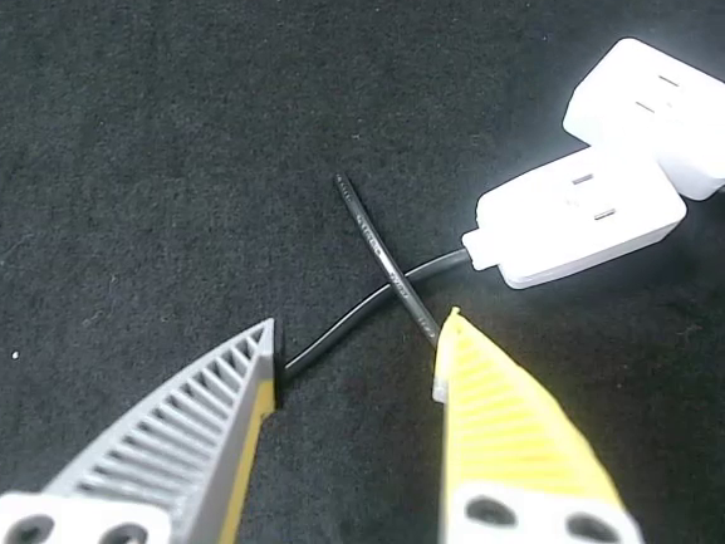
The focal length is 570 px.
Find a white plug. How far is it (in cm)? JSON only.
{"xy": [594, 205], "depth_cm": 15.8}
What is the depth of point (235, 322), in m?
0.183
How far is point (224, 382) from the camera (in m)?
0.108
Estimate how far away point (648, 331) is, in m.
0.163
